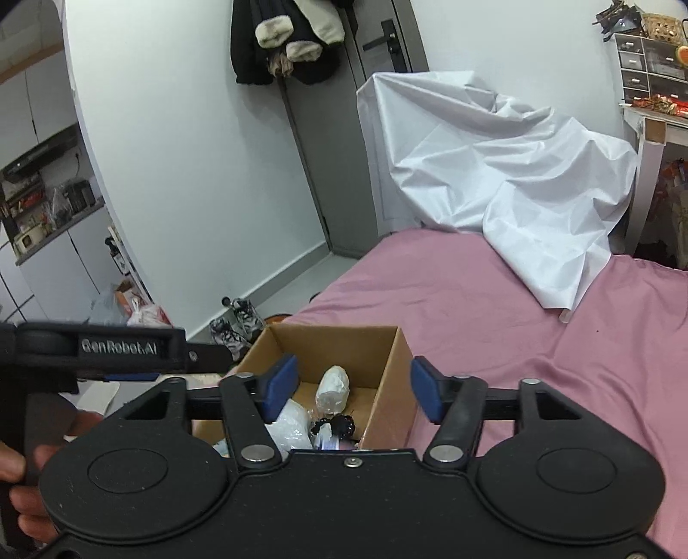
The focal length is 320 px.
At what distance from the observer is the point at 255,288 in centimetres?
151.1

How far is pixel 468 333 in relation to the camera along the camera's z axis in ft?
1.248

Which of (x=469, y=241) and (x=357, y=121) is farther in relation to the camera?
(x=357, y=121)

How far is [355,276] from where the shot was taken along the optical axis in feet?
1.872

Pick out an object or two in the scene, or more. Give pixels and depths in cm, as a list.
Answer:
- white sheet [495, 194]: 58.6 cm
- white wrapped roll [332, 387]: 31.4 cm
- open cardboard box [387, 374]: 24.4 cm

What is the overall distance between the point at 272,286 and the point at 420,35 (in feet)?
4.244

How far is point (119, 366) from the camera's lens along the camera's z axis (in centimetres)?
11.0

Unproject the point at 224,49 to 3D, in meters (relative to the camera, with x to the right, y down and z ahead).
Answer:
(-0.578, -1.055, 1.072)

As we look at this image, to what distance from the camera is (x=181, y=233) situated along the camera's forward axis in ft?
3.919

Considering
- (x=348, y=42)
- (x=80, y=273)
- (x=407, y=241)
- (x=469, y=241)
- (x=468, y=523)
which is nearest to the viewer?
(x=468, y=523)

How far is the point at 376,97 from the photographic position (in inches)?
25.72

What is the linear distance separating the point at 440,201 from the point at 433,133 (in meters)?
0.194

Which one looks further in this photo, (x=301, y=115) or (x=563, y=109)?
(x=301, y=115)

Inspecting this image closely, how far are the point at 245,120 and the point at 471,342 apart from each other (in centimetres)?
138.0

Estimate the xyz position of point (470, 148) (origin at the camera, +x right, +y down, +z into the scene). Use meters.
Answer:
(0.280, -0.320, 0.676)

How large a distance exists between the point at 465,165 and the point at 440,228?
183mm

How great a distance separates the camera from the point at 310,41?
900 mm

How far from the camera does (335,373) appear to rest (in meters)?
0.329
